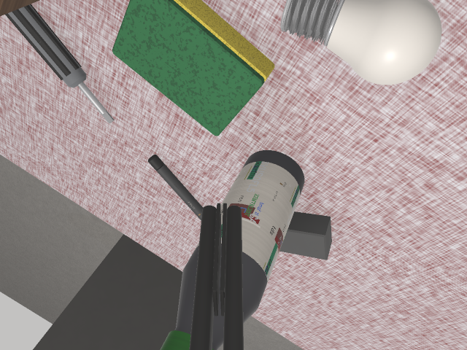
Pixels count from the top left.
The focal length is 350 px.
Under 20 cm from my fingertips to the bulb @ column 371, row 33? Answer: yep
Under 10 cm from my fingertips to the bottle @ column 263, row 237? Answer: yep
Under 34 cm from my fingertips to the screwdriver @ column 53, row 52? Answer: yep
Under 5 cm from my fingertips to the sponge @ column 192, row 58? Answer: nope
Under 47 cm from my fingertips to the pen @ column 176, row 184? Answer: yep
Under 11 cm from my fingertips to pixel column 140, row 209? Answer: nope
